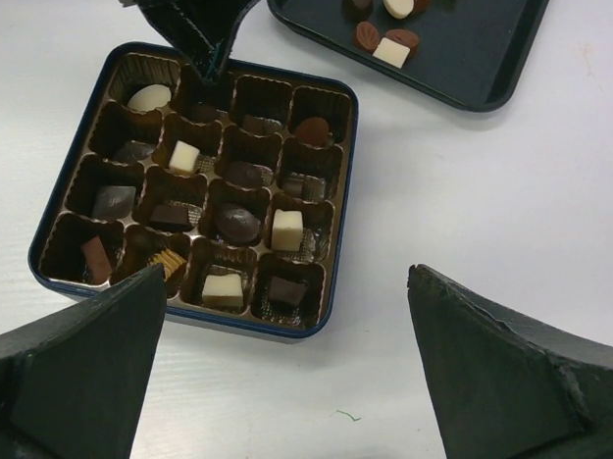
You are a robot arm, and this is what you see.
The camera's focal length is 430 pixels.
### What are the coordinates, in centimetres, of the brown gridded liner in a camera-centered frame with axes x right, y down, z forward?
(-0.4, -9.6, 31.7)

